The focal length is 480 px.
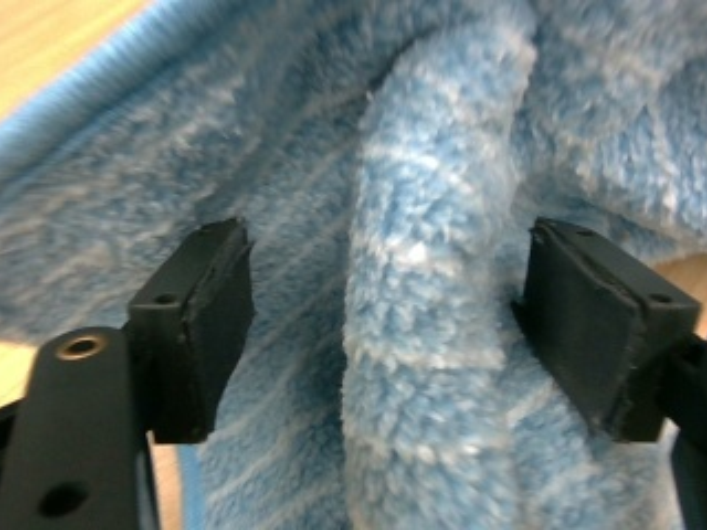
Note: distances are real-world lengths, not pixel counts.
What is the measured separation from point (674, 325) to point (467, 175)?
39 mm

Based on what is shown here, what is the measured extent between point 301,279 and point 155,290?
0.044 meters

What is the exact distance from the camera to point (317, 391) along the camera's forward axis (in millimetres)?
124

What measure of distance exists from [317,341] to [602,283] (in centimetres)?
7.0

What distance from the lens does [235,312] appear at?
0.093 m

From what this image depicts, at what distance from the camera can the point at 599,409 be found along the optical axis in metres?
0.084

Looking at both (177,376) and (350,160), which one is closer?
(177,376)

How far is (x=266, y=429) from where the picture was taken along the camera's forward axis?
0.119 meters

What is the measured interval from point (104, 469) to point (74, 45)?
0.814ft

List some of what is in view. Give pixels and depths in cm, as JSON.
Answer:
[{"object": "cloth", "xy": [440, 221], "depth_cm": 8.0}]

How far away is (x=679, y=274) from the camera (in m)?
0.138

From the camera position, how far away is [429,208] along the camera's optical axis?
80 millimetres

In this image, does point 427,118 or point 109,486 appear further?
point 427,118

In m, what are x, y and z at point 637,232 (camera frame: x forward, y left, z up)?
(0.123, -0.073, 0.008)

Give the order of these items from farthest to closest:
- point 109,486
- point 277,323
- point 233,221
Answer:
point 277,323 > point 233,221 > point 109,486

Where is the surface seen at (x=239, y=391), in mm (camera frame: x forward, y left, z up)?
(120, 29, -32)

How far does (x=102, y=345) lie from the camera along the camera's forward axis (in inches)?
2.77

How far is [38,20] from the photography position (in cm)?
24.5
